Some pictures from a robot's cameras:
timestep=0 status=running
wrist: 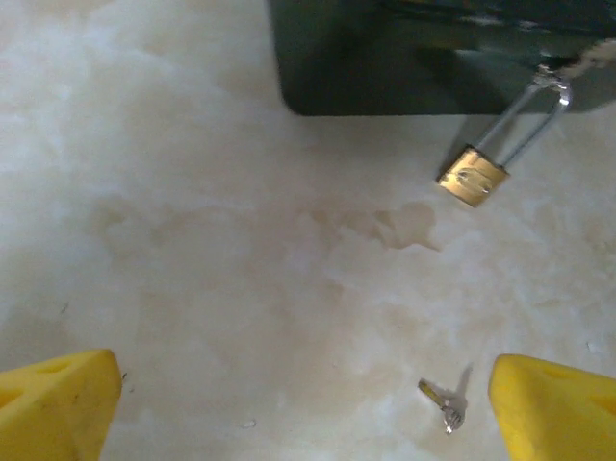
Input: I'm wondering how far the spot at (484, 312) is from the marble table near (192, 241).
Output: approximately 16.9 cm
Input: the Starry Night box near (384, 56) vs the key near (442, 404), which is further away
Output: the key
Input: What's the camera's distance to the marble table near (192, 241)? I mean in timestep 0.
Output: approximately 17.0 cm
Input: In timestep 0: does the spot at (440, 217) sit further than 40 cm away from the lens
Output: no
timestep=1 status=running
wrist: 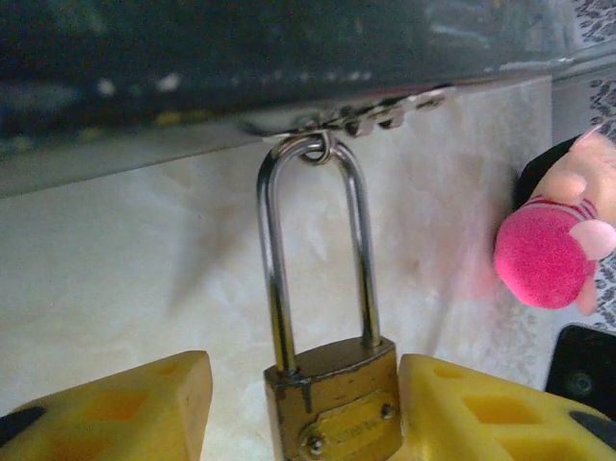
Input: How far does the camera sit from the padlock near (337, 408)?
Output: approximately 7.9 cm
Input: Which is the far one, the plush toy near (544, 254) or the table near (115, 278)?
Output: the plush toy
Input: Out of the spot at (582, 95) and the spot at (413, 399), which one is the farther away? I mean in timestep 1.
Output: the spot at (582, 95)
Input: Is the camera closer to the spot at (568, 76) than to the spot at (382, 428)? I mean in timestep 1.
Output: no
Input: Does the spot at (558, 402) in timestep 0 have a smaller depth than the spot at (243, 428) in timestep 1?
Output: yes
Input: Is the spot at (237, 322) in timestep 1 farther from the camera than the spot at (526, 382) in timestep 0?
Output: yes
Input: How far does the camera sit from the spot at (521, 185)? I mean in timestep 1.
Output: approximately 38.1 cm
